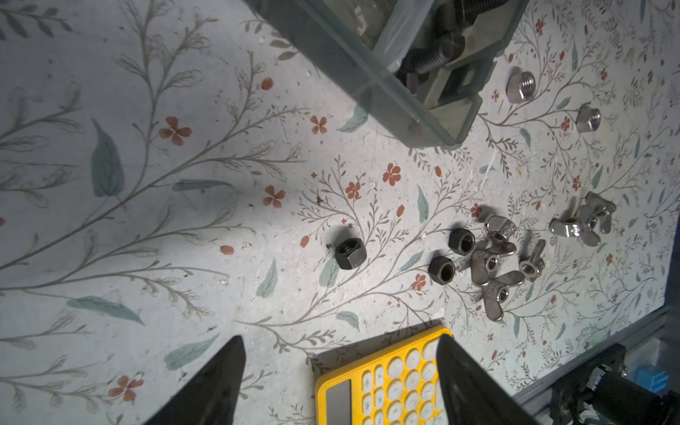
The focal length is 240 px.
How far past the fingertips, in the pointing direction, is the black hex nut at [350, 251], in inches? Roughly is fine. Estimated 3 in.
